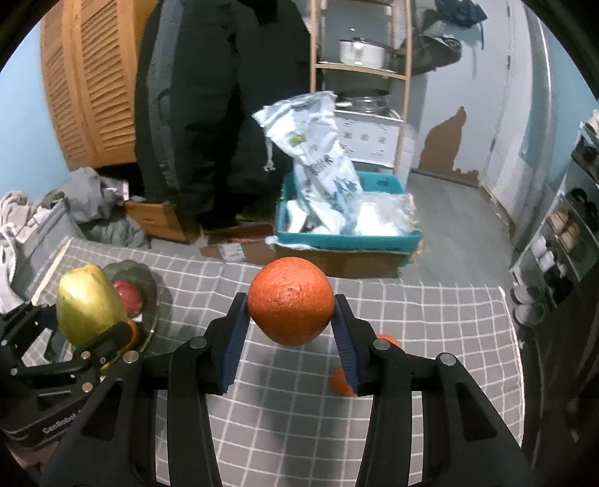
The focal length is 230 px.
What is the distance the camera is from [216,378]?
0.199 feet

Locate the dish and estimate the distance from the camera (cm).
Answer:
(150,285), 39.4 cm

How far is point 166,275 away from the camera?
405 mm

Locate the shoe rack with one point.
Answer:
(573, 232)

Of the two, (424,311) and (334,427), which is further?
(424,311)

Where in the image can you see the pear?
(90, 304)

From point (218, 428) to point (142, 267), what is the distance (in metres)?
0.342

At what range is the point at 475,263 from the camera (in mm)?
856

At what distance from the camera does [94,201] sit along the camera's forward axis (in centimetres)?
65.9

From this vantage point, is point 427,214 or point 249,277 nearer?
point 249,277

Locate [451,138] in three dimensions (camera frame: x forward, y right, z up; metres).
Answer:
(1.183, 1.111, 0.718)

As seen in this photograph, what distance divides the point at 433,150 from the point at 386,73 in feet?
3.534

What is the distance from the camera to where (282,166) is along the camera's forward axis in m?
0.620

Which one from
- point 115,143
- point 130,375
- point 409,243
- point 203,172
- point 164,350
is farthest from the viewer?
point 115,143

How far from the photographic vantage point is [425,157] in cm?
135.0

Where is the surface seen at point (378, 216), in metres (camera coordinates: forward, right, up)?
(0.532, 0.216, 0.064)

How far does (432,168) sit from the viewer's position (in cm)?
138.6

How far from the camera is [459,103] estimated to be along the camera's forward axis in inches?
38.92

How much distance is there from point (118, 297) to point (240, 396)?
227mm

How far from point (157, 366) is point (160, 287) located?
0.388 meters
